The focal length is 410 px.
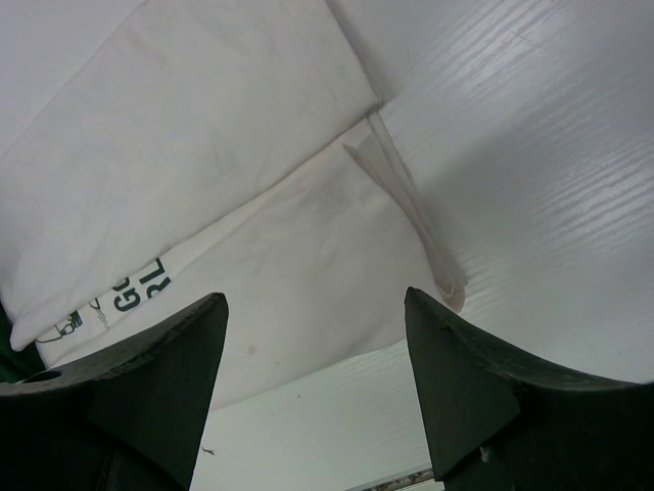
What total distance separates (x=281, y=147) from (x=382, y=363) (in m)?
0.14

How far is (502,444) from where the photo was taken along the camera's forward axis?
0.07 meters

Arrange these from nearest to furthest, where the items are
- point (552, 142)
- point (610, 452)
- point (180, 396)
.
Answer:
point (610, 452), point (180, 396), point (552, 142)

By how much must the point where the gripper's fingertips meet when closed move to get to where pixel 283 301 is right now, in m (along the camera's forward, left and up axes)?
(0.109, 0.024, -0.014)

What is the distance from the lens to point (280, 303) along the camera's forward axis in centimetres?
25.9

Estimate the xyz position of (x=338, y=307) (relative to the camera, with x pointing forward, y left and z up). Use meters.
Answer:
(0.245, -0.006, -0.036)

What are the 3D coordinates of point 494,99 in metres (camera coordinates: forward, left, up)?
(0.186, -0.076, 0.069)

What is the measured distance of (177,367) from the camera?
0.10m

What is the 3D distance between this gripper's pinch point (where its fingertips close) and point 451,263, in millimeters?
96

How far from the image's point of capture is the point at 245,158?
0.24 meters

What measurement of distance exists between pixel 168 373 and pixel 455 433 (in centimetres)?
6.8

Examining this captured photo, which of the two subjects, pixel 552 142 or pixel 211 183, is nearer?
pixel 552 142

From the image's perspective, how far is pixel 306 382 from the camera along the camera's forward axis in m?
0.27

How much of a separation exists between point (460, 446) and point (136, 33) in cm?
27.0

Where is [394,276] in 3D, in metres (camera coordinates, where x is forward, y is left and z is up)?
(0.227, -0.037, -0.016)

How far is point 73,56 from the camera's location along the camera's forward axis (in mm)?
259

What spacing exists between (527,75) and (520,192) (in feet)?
0.17

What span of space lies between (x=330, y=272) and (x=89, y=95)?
0.648 feet

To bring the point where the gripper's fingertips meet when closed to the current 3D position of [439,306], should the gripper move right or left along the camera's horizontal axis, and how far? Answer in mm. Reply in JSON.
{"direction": "right", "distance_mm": 39}

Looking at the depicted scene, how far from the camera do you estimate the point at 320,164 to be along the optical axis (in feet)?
0.73

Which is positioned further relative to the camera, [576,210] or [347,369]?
[347,369]

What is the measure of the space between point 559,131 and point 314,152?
0.393ft

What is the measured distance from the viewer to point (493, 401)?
70 millimetres

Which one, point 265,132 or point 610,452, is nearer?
point 610,452

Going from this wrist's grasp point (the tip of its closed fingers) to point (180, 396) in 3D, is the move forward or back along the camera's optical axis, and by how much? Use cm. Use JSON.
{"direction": "back", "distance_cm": 4.6}

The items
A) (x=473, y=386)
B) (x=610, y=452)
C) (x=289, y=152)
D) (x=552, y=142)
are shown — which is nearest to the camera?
(x=610, y=452)

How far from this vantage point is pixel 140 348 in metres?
0.09
